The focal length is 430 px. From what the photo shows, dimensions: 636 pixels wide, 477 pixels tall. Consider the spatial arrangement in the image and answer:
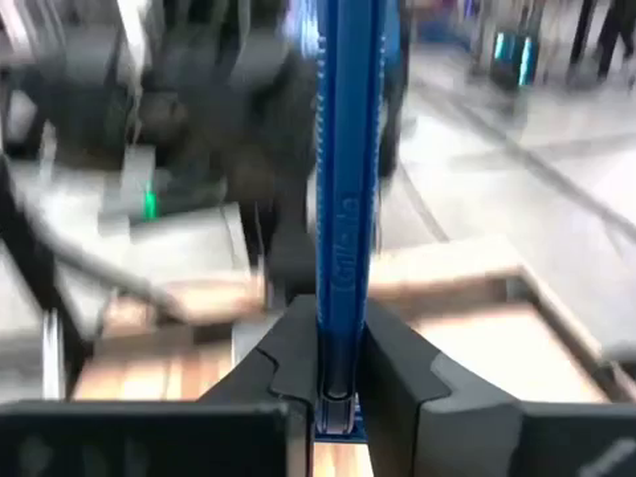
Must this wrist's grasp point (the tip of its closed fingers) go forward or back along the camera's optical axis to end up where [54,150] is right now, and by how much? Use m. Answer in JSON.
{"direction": "forward", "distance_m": 0.088}

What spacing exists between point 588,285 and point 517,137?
6.639 feet

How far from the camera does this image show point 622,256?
2.33m

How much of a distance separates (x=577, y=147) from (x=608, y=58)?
150.1 cm

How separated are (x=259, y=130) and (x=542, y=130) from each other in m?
4.28

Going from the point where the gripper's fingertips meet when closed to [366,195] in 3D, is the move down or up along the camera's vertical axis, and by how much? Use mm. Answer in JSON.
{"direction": "up", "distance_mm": 26}

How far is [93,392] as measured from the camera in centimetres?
64.2

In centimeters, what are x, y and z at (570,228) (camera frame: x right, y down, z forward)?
(147.5, -5.8, 258.4)

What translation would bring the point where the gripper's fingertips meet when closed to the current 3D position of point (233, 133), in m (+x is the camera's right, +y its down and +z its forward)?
(-0.041, -0.065, 0.075)

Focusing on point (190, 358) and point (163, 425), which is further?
point (190, 358)

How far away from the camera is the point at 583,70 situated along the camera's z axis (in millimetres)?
4599

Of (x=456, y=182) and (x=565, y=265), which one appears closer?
(x=565, y=265)

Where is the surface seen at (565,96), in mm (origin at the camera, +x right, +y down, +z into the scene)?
(2497, -1445, 4468)

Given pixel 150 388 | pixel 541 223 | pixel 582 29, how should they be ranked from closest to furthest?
1. pixel 150 388
2. pixel 541 223
3. pixel 582 29

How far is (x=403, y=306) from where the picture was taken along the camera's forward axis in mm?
749

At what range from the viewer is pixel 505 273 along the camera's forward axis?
2.656 feet

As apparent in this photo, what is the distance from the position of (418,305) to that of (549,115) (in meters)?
4.12

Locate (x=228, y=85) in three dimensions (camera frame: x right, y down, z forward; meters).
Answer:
(-0.039, -0.066, 0.183)

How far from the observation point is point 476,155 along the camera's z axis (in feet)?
11.67

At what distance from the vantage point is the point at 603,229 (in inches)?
100.89

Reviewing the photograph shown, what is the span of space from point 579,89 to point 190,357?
16.697ft

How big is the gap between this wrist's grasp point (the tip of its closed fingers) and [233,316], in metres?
0.68

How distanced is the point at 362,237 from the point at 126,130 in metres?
0.15

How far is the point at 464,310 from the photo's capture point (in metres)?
0.73

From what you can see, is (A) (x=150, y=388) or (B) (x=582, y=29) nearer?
(A) (x=150, y=388)

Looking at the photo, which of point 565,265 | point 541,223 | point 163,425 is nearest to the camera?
point 163,425

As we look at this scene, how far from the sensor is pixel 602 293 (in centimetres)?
210.8
